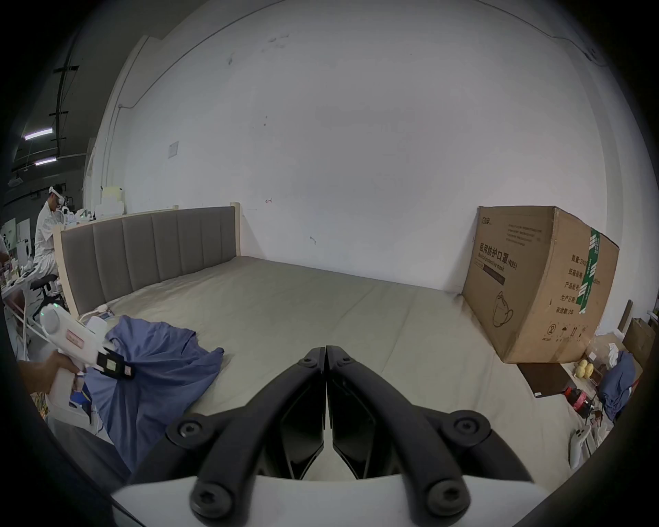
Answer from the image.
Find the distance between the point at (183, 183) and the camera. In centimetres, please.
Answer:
Somewhere near 141.9 centimetres.
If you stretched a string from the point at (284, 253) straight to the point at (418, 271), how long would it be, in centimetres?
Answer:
Around 83.5 centimetres, point to point.
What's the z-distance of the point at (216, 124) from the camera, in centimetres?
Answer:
116.7 centimetres, roughly.
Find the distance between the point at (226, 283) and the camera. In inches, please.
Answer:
The camera is 33.4 inches from the point at (226, 283).
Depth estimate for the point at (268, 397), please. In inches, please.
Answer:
Its depth is about 2.3 inches.
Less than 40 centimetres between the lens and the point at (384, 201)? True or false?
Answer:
false
